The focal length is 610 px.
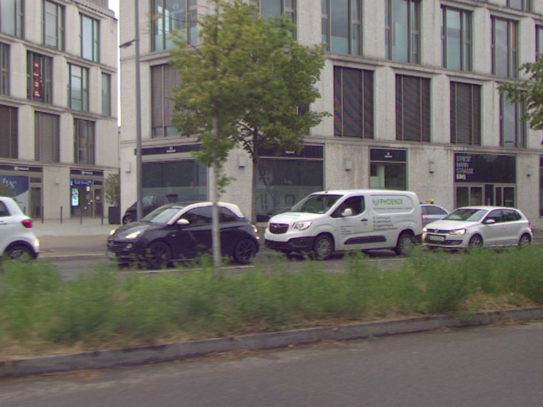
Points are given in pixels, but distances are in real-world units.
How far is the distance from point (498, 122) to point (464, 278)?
3113cm

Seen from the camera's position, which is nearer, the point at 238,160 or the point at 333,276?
the point at 333,276

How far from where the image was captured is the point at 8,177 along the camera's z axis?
124 ft

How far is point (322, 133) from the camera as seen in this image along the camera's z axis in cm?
2985

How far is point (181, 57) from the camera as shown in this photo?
8.56 m

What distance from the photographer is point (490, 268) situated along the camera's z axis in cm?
1132

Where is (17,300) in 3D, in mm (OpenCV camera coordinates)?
(-2619, 970, 5973)

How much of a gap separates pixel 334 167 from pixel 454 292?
71.9ft

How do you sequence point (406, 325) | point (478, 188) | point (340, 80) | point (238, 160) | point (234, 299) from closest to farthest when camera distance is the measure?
point (234, 299) → point (406, 325) → point (238, 160) → point (340, 80) → point (478, 188)

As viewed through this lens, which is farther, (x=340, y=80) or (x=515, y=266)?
(x=340, y=80)

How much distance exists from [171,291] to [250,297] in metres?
0.93

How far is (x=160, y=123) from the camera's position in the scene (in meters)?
28.7

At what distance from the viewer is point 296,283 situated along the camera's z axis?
7055 millimetres

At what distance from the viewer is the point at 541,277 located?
32.2 feet

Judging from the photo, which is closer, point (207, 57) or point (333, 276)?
point (207, 57)

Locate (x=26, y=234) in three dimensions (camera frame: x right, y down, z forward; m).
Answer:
(-4.90, 0.61, 11.63)

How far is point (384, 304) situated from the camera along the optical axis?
7.93 meters

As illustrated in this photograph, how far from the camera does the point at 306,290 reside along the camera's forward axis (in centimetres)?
793

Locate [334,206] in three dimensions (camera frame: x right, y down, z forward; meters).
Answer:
(1.58, 0.07, 16.55)

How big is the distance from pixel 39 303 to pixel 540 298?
7261 mm

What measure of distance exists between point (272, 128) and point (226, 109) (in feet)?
35.4

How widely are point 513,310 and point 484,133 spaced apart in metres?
30.1

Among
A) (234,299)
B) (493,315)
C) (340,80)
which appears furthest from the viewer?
(340,80)
